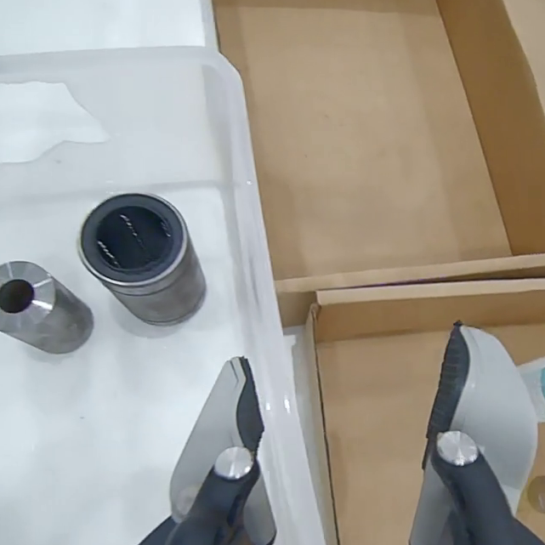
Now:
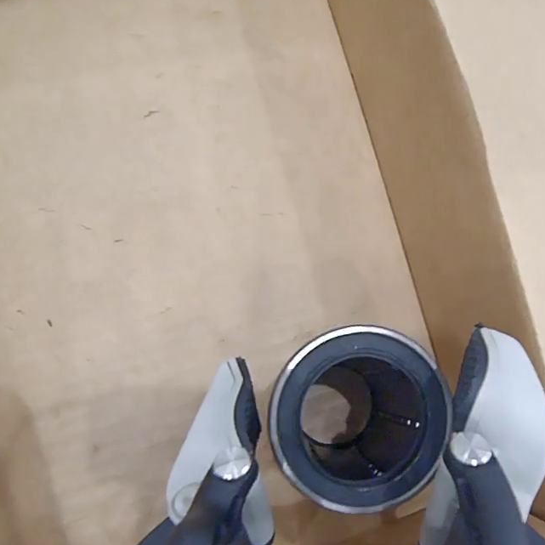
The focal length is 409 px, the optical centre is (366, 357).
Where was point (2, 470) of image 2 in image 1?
[270, 221]
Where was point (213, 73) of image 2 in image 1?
[390, 60]
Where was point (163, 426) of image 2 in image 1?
[354, 218]
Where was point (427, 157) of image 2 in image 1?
[503, 101]
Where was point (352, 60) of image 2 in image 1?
[460, 64]
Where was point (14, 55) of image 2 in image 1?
[292, 34]
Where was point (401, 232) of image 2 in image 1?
[482, 149]
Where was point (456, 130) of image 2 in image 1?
[520, 82]
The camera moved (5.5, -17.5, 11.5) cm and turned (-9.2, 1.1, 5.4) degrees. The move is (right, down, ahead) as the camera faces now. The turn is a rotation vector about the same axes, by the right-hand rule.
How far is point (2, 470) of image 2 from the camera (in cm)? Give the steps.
Match in image 1: (270, 221)
Lens distortion: too large to triangulate
Depth by eye ~ 14.9 cm
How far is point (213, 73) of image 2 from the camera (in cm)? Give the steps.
Match in image 1: (390, 60)
Lens distortion: too large to triangulate
Depth by eye ~ 17.5 cm
